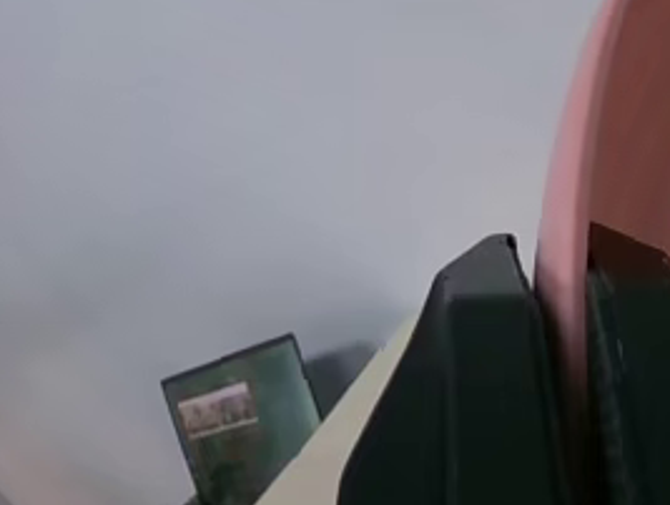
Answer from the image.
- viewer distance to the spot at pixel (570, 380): 7.7 centimetres
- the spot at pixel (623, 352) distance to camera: 7.0 centimetres
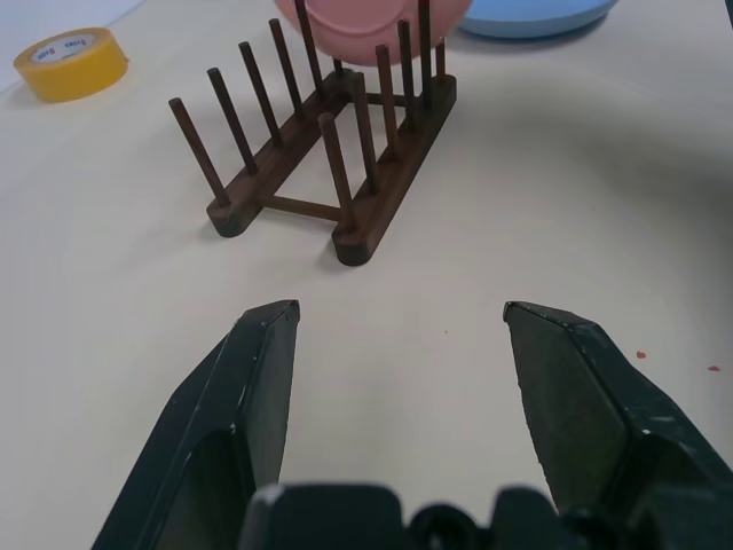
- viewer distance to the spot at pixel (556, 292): 23.0 centimetres
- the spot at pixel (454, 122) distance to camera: 34.0 centimetres
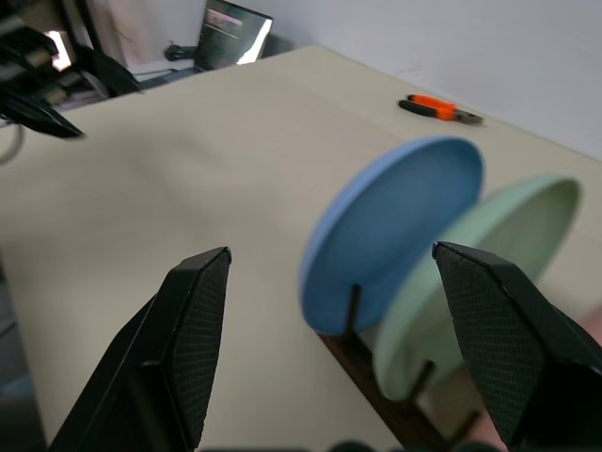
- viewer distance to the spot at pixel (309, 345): 33.0 centimetres
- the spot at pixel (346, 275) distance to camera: 27.2 centimetres
